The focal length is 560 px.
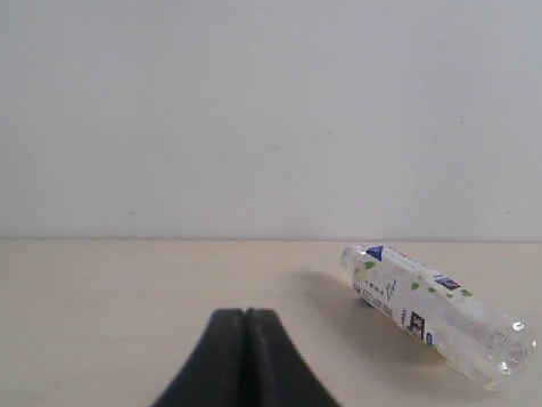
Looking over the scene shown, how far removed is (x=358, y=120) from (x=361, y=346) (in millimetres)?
270

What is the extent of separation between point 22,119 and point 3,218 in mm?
128

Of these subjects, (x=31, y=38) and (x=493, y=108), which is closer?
(x=31, y=38)

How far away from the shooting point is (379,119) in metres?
0.661

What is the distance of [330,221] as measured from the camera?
2.345ft

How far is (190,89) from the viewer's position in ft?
2.014

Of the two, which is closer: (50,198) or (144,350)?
(144,350)

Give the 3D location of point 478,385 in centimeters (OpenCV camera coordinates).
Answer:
(16.9, 14.9, 47.1)

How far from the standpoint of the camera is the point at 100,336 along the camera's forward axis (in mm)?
492

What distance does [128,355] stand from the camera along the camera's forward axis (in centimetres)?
47.1

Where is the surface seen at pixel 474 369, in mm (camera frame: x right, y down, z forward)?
(148, 121, 421)

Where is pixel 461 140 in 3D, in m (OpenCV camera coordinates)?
(0.228, -0.075, 0.688)

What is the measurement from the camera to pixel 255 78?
24.34 inches

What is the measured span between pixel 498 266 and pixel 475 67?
0.235 meters

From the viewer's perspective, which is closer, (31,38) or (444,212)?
(31,38)

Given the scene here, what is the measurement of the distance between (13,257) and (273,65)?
0.361 metres

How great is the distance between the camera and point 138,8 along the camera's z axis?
569 millimetres

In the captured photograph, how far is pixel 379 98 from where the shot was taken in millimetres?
649

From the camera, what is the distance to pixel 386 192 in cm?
70.6

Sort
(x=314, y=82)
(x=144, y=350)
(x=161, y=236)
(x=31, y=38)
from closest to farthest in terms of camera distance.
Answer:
1. (x=144, y=350)
2. (x=31, y=38)
3. (x=314, y=82)
4. (x=161, y=236)

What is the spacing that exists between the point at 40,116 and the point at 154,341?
0.286 m

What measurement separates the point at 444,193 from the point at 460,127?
8.7cm

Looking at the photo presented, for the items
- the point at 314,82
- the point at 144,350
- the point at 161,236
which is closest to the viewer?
the point at 144,350
